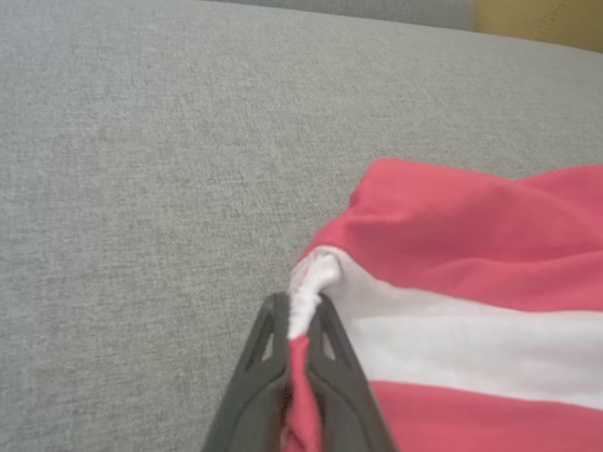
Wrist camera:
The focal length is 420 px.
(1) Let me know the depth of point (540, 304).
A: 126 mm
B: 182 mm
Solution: A
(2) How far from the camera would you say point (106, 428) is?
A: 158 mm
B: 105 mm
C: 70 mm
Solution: B
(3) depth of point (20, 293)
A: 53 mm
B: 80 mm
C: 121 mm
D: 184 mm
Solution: C
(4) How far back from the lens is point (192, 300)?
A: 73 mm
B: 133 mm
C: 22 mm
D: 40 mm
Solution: B
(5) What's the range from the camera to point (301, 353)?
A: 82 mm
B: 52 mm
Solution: A
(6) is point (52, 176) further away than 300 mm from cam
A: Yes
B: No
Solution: B
